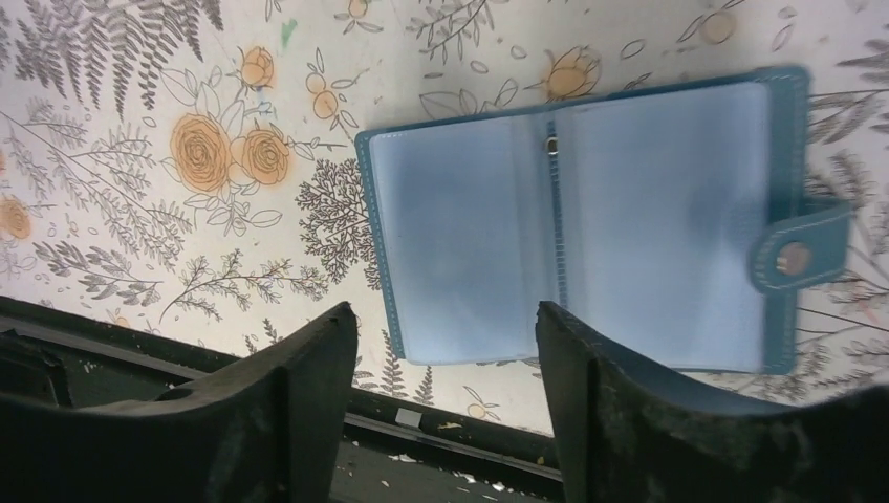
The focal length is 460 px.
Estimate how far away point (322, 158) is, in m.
0.206
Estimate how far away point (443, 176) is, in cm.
17.5
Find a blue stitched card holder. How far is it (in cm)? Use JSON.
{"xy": [615, 204], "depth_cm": 16.7}
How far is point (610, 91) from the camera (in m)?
0.160
